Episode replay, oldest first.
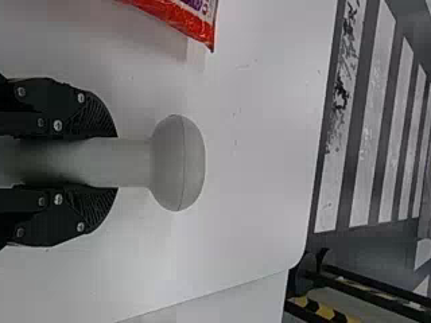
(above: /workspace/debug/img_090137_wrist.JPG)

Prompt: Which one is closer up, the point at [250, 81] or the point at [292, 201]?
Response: the point at [250, 81]

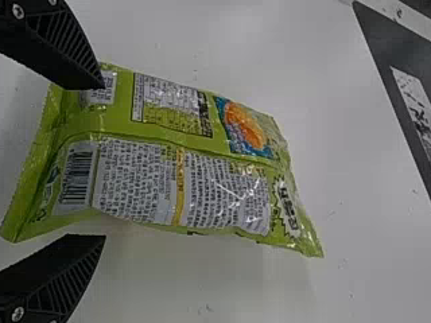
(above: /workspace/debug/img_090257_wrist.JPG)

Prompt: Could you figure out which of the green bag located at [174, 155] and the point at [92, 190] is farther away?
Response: the green bag located at [174, 155]

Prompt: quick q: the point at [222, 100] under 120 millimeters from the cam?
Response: no

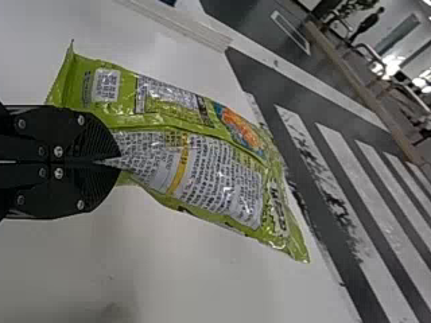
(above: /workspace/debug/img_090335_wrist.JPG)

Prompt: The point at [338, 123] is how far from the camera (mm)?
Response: 4042 millimeters

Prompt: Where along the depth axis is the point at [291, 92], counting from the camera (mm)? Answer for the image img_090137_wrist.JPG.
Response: 424 millimeters

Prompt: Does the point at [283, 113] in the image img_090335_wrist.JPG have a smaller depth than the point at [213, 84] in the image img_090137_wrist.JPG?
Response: no

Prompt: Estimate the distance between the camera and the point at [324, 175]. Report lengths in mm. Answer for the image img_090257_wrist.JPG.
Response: 368 millimeters

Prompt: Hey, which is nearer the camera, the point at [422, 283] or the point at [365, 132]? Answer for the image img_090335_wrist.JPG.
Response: the point at [422, 283]

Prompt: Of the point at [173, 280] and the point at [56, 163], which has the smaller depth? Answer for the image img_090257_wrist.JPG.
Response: the point at [56, 163]

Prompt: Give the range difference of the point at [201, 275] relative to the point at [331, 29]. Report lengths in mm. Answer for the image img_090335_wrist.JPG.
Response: -8623 millimeters

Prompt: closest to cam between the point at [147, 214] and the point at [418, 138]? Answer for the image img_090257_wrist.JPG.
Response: the point at [147, 214]

